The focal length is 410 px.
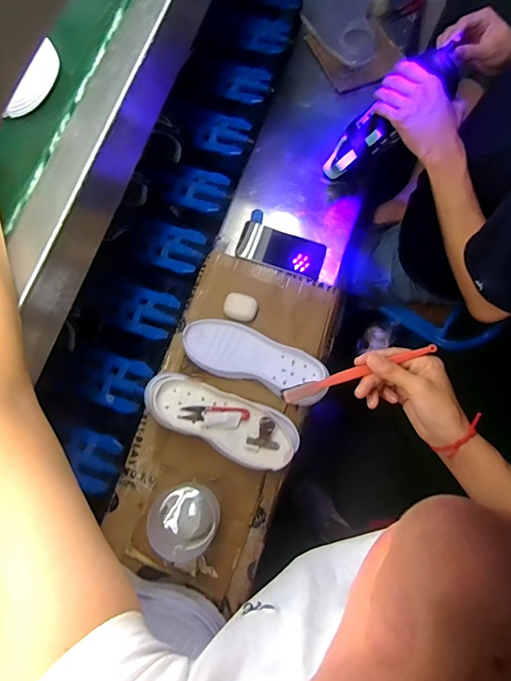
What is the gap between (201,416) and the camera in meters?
0.623

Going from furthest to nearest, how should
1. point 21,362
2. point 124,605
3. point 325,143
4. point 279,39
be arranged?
point 279,39 → point 325,143 → point 21,362 → point 124,605

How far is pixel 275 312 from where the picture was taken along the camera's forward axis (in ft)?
2.396

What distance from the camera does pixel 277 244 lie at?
780 mm

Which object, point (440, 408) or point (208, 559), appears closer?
point (440, 408)

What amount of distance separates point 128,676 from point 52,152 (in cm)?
40.5

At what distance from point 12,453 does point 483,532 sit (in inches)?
9.60

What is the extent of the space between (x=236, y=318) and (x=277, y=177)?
0.325 m

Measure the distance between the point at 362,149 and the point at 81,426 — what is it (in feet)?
2.207

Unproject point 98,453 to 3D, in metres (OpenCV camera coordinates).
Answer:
(-0.275, 0.198, 0.723)

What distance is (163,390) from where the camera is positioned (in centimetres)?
62.3

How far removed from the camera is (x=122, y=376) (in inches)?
29.65

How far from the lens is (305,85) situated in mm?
886

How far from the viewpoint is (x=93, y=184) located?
0.716m

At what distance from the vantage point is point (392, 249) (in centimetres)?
86.9

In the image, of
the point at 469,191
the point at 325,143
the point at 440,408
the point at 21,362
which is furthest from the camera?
the point at 325,143

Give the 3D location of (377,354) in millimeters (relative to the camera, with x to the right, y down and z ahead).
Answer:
(128, 15, 435)

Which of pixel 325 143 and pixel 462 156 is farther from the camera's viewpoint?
pixel 325 143

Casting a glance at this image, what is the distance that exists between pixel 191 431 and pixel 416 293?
1.957ft

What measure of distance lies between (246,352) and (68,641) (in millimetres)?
524

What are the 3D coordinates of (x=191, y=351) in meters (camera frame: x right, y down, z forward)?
(-0.106, 0.018, 0.691)

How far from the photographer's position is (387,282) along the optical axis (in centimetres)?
88.0
